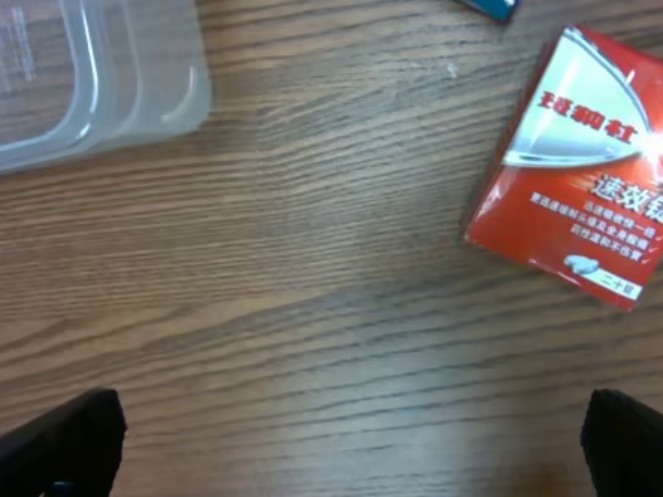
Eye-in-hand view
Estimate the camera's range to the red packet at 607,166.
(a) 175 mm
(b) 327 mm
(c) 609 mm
(a) 175 mm
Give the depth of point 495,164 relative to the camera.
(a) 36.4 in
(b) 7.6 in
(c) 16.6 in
(b) 7.6 in
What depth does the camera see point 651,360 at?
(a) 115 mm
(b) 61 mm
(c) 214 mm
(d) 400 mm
(c) 214 mm
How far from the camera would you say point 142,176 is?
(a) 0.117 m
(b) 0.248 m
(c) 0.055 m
(b) 0.248 m
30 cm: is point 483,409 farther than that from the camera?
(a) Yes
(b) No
(b) No
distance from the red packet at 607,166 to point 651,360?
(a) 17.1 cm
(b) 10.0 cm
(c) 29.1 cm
(b) 10.0 cm
